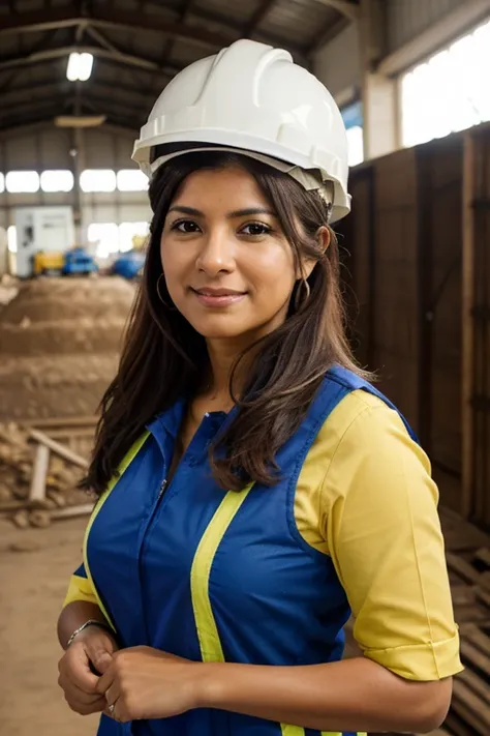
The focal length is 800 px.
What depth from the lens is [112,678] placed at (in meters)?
1.37

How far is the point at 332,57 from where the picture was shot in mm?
13648

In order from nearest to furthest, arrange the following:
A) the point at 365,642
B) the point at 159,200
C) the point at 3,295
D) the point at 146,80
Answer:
the point at 365,642, the point at 159,200, the point at 3,295, the point at 146,80

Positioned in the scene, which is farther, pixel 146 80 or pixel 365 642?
pixel 146 80

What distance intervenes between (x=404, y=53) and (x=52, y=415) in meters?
6.55

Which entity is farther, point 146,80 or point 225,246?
point 146,80

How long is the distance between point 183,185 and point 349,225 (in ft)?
24.7

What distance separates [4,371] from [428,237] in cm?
601

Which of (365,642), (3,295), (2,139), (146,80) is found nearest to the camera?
(365,642)

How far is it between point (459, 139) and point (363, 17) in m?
6.11

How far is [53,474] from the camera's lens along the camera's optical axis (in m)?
8.30

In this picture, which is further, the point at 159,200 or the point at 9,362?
the point at 9,362

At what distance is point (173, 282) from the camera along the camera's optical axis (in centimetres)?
149

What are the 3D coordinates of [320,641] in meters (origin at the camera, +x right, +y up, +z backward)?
(0.13, -0.48, -1.41)

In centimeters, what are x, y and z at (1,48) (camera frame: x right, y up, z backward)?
(-550, 722, -1800)

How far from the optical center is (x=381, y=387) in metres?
8.06

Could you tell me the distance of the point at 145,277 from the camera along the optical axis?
1.70m

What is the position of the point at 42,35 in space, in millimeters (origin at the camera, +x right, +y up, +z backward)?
(-4635, 7611, -18266)

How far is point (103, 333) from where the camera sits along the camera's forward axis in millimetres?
11820

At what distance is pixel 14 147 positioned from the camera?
2881cm

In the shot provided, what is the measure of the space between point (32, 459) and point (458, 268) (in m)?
4.88

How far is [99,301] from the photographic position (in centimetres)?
1266

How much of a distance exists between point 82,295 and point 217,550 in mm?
11856
